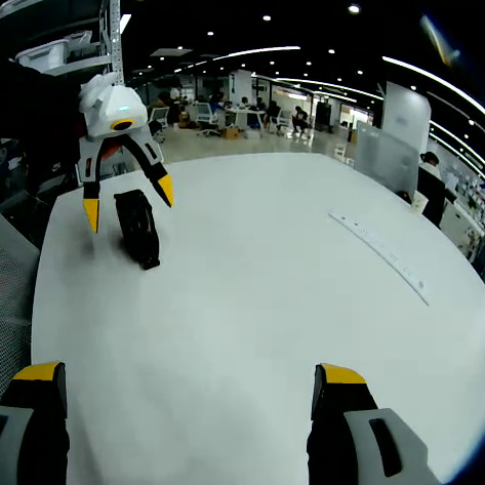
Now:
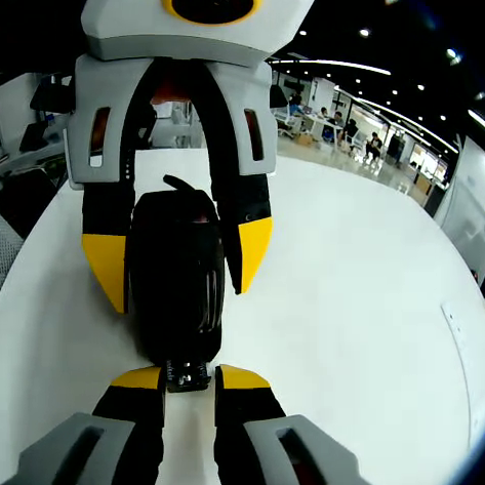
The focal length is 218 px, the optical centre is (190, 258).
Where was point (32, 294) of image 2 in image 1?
[63, 263]
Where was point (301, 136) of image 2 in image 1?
[228, 131]
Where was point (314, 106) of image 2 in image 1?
[235, 98]
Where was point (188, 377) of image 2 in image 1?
[150, 258]
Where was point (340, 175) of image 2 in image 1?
[243, 157]
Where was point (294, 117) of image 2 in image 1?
[217, 114]
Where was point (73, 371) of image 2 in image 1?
[98, 280]
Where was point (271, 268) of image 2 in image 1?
[184, 217]
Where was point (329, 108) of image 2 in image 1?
[250, 96]
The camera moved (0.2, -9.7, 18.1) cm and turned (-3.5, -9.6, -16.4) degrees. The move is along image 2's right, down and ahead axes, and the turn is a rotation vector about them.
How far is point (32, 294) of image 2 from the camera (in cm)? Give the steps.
Same point in image 1: (63, 263)
Lens distortion: too large to triangulate
Estimated depth ≈ 16.1 cm
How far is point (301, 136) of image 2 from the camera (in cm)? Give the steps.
Same point in image 1: (228, 131)
Lens distortion: too large to triangulate
Estimated depth ≈ 335.2 cm
